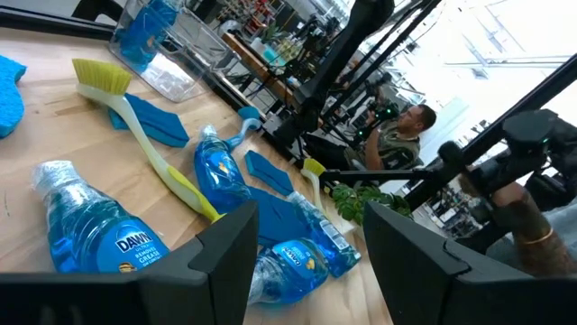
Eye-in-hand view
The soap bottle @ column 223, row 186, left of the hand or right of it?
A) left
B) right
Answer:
A
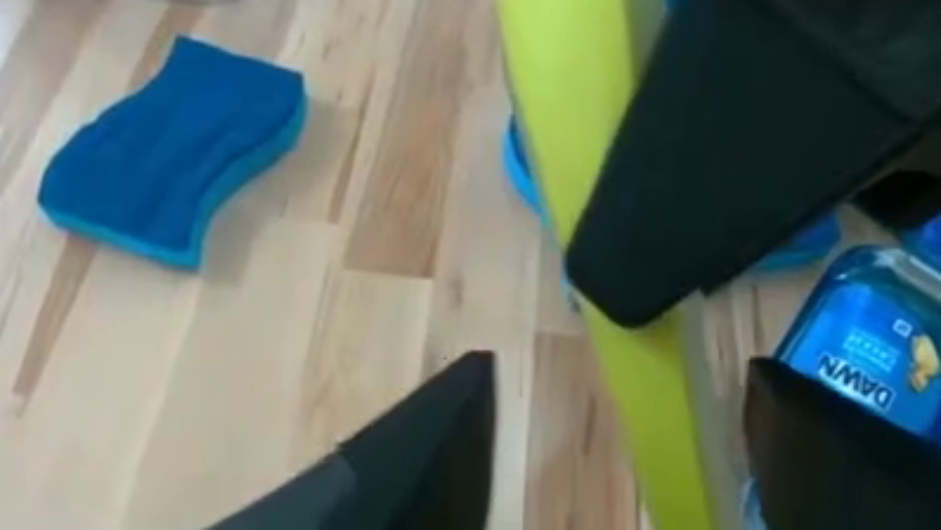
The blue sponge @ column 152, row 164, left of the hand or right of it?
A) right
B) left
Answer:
B
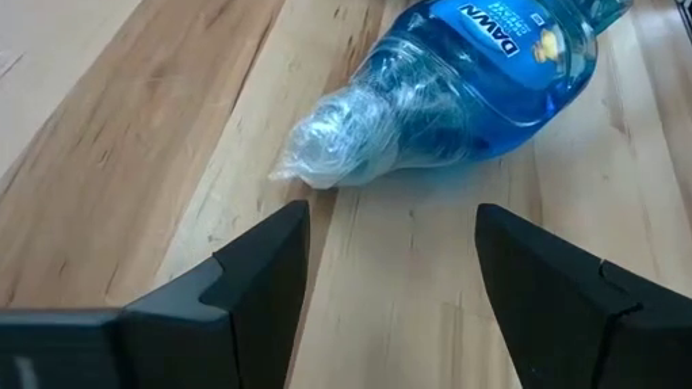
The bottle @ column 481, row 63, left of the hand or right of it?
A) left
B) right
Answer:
B
